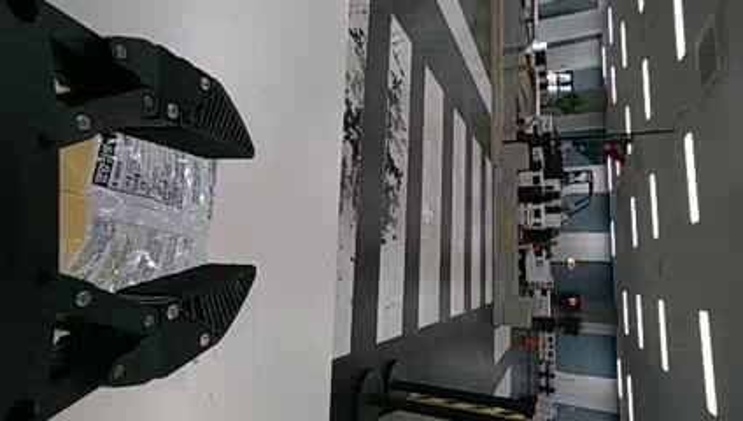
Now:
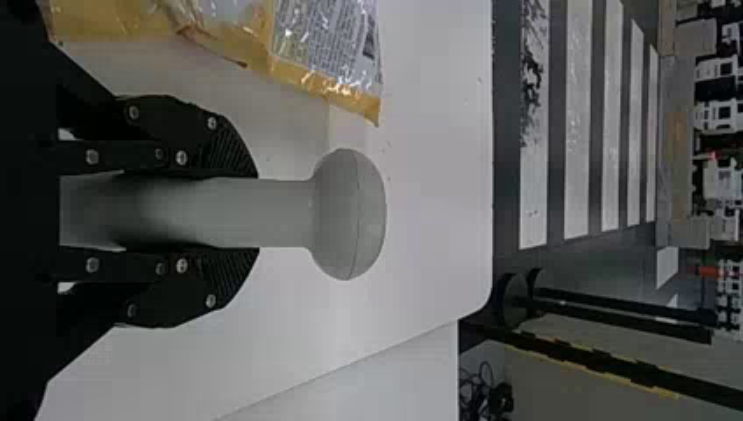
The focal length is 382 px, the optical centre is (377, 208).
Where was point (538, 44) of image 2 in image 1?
[399, 152]
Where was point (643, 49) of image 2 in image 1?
[481, 159]
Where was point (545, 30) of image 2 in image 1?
[405, 141]
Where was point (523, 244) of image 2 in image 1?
[380, 338]
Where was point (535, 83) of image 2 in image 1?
[395, 185]
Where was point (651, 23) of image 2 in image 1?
[485, 140]
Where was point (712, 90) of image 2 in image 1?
[528, 195]
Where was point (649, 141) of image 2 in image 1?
[486, 234]
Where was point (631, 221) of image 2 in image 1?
[474, 305]
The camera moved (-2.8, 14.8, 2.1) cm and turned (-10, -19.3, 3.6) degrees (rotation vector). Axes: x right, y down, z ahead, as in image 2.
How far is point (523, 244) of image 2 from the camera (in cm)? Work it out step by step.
Same point in image 1: (380, 338)
Lens distortion: small
Without the rotation = (380, 338) rotated by (10, 19.3, -3.6) degrees = (518, 268)
Shift in y = 268 − 244 = 24 px
Pixels from centre = 268 − 208 = 60 px
Depth = (focal length × move down − pixels from centre × move ahead) ÷ shift = (382 × 14.8 − 60 × 2.1) ÷ 24 = (5653.6 − 126) ÷ 24 = 5527.6 ÷ 24 = 230.3 cm
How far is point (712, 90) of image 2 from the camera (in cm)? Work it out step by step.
Same point in image 1: (528, 195)
Lens distortion: small
Without the rotation = (528, 195) rotated by (10, 19.3, -3.6) degrees = (711, 98)
Shift in y = 98 − 90 = 8 px, too small to triangulate
Depth ≈ 679.6 cm
